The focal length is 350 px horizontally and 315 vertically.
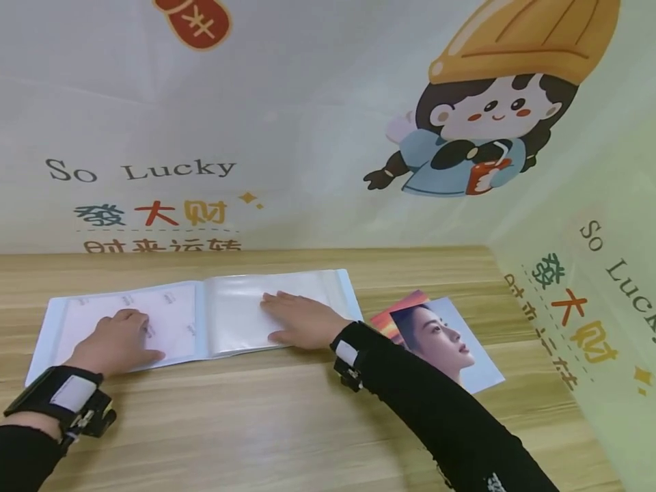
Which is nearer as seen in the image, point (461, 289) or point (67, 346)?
point (67, 346)

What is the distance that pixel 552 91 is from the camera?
1.429 ft

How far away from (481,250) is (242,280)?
50.6cm

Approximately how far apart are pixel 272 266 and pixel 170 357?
22.6cm

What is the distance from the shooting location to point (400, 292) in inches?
25.46

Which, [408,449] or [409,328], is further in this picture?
[409,328]

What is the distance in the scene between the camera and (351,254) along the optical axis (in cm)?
69.9

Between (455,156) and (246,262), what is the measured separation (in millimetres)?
405

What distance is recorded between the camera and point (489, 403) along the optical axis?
53.5 cm

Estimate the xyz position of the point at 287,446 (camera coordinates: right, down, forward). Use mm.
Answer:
(-51, 286, 456)

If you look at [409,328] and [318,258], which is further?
[318,258]

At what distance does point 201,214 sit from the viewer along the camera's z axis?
0.564 metres

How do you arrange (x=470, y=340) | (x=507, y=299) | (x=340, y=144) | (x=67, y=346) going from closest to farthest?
1. (x=340, y=144)
2. (x=67, y=346)
3. (x=470, y=340)
4. (x=507, y=299)

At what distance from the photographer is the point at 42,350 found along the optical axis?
507 mm

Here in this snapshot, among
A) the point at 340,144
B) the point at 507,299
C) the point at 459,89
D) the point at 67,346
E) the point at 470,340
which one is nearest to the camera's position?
the point at 459,89

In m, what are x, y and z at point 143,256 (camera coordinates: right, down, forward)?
(-0.319, 0.020, 0.627)

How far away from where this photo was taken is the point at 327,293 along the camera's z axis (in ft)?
2.021

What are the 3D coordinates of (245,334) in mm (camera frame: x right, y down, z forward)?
(-124, 149, 539)

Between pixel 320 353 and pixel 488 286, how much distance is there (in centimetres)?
37.0

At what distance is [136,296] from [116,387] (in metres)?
0.149

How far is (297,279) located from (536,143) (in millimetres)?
449

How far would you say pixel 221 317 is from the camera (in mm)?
548

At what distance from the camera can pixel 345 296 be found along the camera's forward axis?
0.621 m
